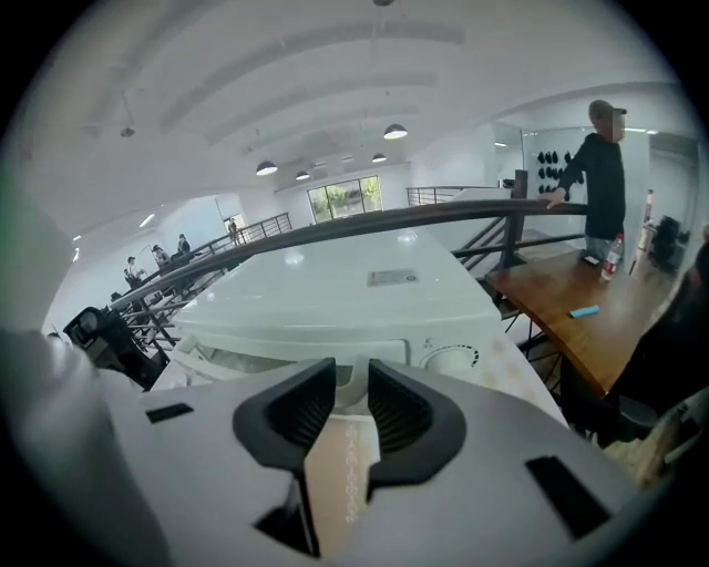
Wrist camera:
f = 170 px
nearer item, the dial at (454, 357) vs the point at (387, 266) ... dial at (454, 357)
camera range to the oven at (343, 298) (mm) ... 134
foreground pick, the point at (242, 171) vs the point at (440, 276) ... point at (440, 276)
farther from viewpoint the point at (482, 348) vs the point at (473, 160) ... point at (473, 160)
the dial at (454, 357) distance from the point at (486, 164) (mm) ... 4034
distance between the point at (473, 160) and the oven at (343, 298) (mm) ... 4204
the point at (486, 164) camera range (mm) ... 2330
